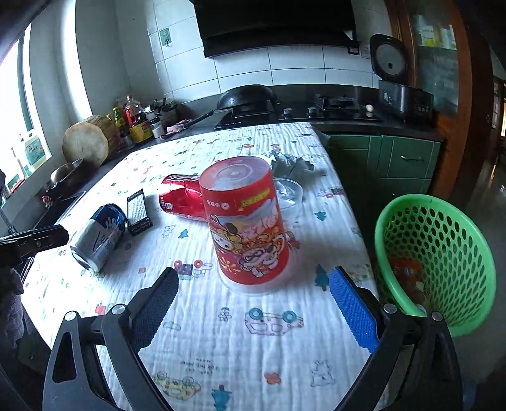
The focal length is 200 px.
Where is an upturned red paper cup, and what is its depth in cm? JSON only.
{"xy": [246, 221], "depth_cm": 14.2}
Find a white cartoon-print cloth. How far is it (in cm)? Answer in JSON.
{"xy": [253, 332], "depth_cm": 15.6}
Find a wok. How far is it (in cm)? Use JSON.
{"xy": [246, 94], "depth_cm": 79.6}
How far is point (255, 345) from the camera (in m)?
0.146
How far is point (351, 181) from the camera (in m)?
0.779
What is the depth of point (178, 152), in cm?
56.8
